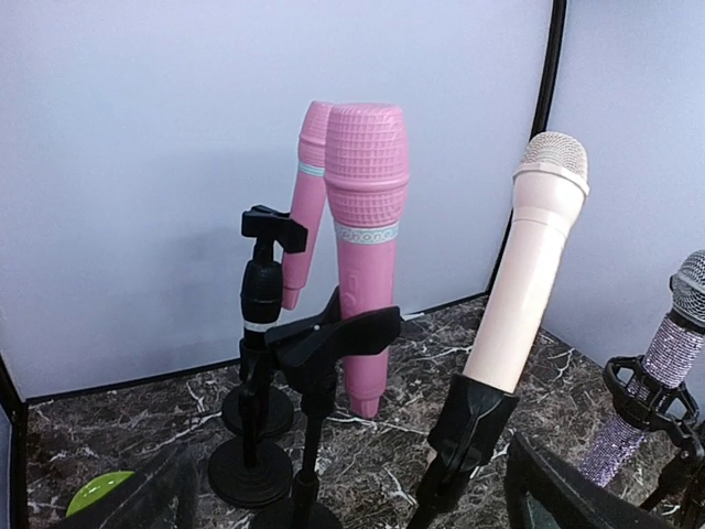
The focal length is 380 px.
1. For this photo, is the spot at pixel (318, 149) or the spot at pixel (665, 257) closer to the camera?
The spot at pixel (318, 149).
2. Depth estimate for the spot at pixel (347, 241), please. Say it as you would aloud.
Twenty centimetres.
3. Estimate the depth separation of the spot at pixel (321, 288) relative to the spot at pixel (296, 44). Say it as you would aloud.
Twenty-two centimetres.
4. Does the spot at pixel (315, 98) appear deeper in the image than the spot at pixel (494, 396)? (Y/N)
Y.
